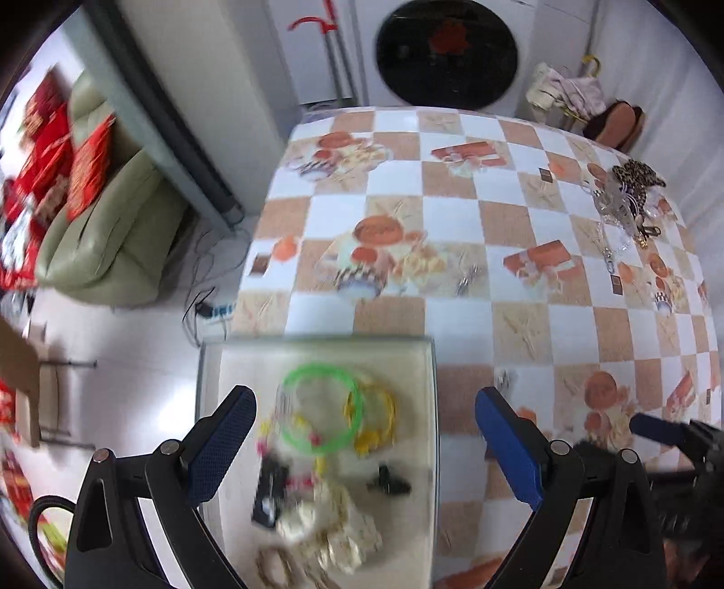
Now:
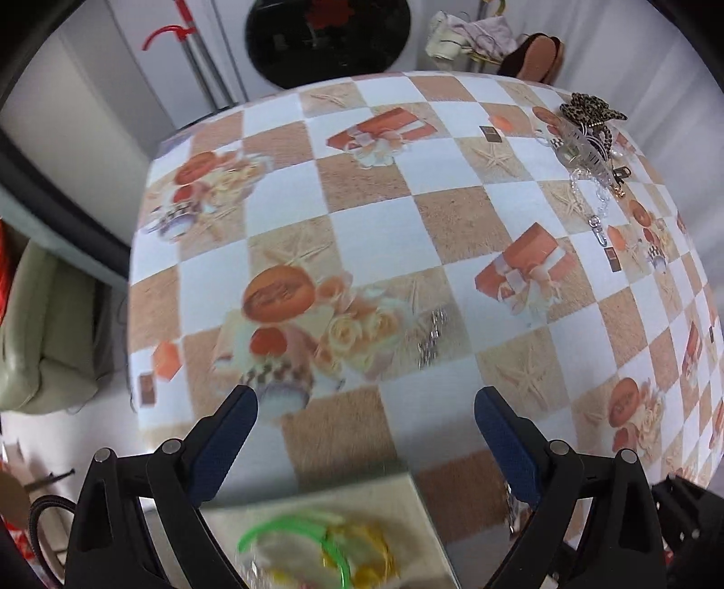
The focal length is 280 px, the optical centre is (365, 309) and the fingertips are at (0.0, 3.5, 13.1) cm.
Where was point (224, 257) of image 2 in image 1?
[347, 200]
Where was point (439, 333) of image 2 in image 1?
[471, 281]
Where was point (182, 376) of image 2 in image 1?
[294, 261]
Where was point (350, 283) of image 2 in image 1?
[425, 237]
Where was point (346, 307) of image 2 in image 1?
[419, 249]
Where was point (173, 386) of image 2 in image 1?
[284, 266]
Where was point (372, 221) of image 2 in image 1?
[448, 207]
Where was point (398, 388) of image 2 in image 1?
[437, 304]
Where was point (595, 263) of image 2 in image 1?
[599, 281]
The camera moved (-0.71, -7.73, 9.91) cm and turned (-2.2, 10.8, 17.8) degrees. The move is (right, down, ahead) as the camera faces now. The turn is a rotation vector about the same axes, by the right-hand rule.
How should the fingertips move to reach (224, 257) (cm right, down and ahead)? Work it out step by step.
Match in image 1: (347, 200)
Lens distortion: large, but it mostly cancels out here
Corrected for the turn = (347, 200) rotated by (2.2, -10.8, -17.8) degrees = (256, 202)
Shift in y = 202 − 257 = -55 px
Pixels from centre = 202 − 309 = -107 px
Depth = (focal length × move down − pixels from centre × move ahead) / shift = (280 × (-7.73) − (-107) × 9.91) / (-55) = (-2164.4 − (-1060.37)) / (-55) = -1104.03 / (-55) = 20.1 cm
Right of the camera ≈ -11.3 cm
Down from the camera ≈ -4.1 cm
Offset = (right, down, depth) − fingertips = (-11.3, -4.1, 20.1) − (0.0, 3.5, 13.1) = (-11.3, -7.6, 7.0) cm
Would closing now pinch that exact spot? no
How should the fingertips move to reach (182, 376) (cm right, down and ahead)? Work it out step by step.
Match in image 1: (294, 261)
Lens distortion: too large to triangulate
Depth ≈ 16.9 cm
Right of the camera ≈ -13.5 cm
Down from the camera ≈ 4.9 cm
Offset = (right, down, depth) − fingertips = (-13.5, 4.9, 16.9) − (0.0, 3.5, 13.1) = (-13.5, 1.4, 3.8) cm
Would closing now pinch that exact spot? no
